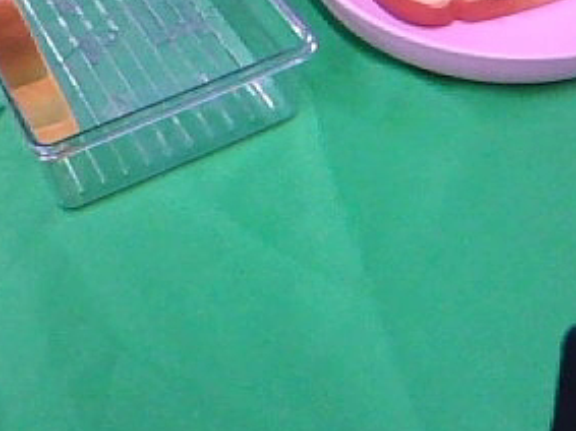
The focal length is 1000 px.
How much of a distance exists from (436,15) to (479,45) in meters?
0.026

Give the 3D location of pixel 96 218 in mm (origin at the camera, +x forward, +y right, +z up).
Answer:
(437, -84, -1)

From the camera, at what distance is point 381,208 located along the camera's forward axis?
442 millimetres

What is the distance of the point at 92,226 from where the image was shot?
434 millimetres

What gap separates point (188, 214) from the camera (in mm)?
439

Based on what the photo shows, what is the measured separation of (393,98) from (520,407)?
161 mm

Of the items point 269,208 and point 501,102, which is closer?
point 269,208

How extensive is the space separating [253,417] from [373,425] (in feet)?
0.146

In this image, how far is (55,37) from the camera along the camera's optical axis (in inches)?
19.87

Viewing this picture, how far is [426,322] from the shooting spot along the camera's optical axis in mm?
409

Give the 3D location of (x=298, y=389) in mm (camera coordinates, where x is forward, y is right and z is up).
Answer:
(391, 4, -66)

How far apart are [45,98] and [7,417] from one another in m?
0.135

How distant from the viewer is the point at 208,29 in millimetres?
507

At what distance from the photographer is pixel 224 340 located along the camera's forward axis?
1.320 ft

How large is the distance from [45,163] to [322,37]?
169 mm

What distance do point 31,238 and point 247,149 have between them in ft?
0.344

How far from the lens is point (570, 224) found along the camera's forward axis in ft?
1.436

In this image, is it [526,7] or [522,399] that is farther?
[526,7]

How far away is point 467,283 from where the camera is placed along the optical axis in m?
0.420

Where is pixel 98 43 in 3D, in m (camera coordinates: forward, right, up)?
(0.502, -0.096, 0.087)

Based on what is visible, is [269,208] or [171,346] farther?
[269,208]

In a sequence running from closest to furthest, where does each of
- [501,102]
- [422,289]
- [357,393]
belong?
[357,393] → [422,289] → [501,102]

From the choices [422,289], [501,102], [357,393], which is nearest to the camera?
[357,393]
